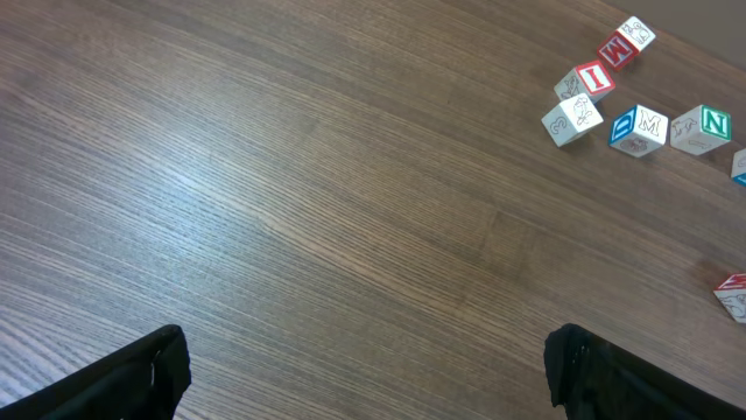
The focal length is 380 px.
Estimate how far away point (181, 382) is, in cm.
9.2
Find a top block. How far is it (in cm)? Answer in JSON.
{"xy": [633, 36], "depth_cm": 34.9}
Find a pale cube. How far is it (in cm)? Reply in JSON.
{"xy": [574, 117], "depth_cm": 31.3}
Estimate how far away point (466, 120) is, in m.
0.329
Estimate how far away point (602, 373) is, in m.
0.077
